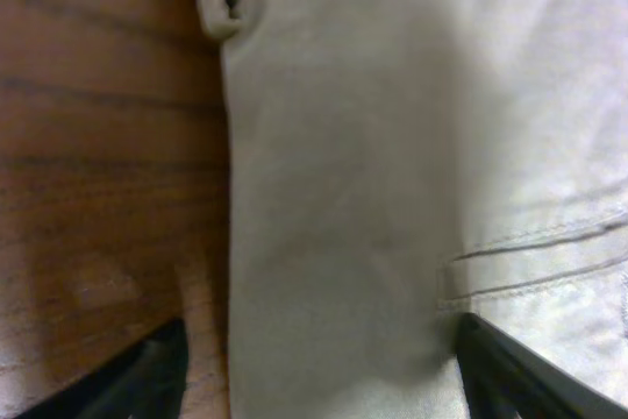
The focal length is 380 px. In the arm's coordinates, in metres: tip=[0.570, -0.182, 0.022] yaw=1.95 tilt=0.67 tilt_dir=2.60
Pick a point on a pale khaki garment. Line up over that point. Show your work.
Pale khaki garment: pixel (382, 208)
Spot straight below the gripper: (318, 345)
Gap right in the picture ≈ 0.014 m
Gap up in the picture ≈ 0.035 m
Picture right, in the arm's axes = (cos(yaw), sin(yaw)) = (cos(1.95), sin(1.95)) = (-0.370, 0.929)
Picture up, in the arm's axes = (-sin(yaw), cos(yaw)) = (-0.929, -0.370)
Move = gap right × picture right + gap up × picture up = 0.014 × (-0.370, 0.929) + 0.035 × (-0.929, -0.370) = (-0.038, 0.000) m
Target = tip + move = (0.570, -0.182) + (-0.038, 0.000) = (0.532, -0.182) m
Distance to move = √((-0.038)² + 0.000²) = 0.038 m
Lined up already (within 0.02 m)? 0.038 ≥ 0.02, so no
